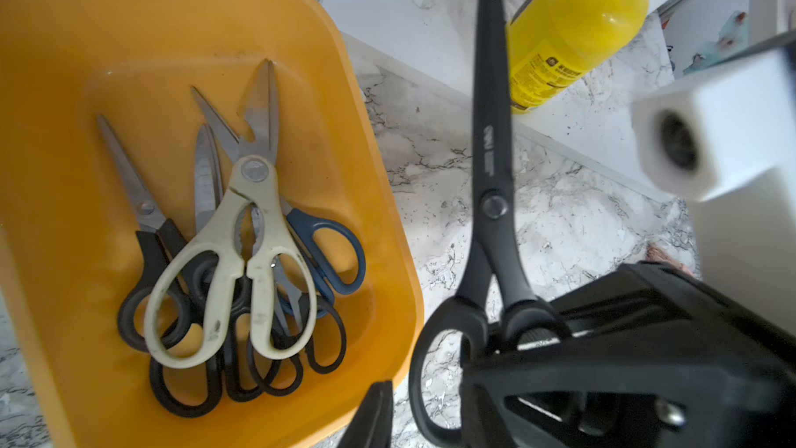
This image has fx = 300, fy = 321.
Question: Give me the in-plane correction for aiming the gripper at the black-handled scissors located at (493, 251).
Answer: 2.4 cm to the right, then 3.4 cm up.

Question: How far in front of the end effector tip, along its axis, is the black-handled scissors located at (493, 251)?
Answer: 2.8 cm.

